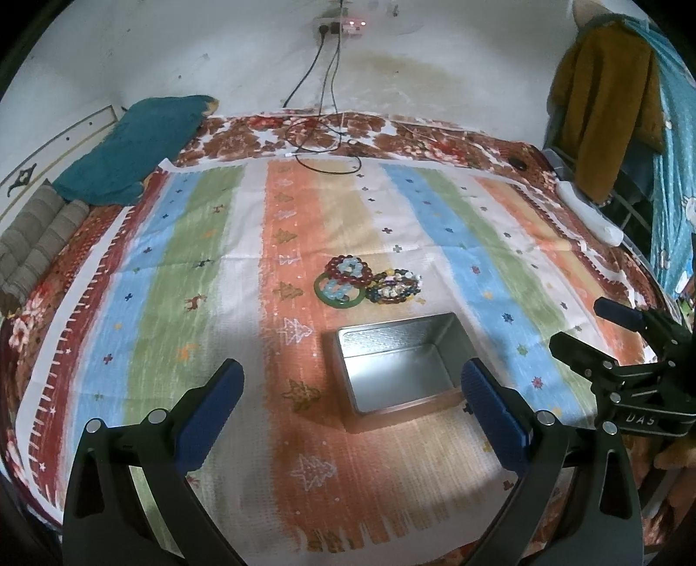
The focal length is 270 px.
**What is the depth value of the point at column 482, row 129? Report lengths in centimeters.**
100.9

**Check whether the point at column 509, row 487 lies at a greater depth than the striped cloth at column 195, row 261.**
no

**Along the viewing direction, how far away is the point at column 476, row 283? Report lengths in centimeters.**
43.2

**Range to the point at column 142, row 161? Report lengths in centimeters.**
51.0

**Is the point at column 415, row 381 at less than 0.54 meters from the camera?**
yes

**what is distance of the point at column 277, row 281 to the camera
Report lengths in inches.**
14.7

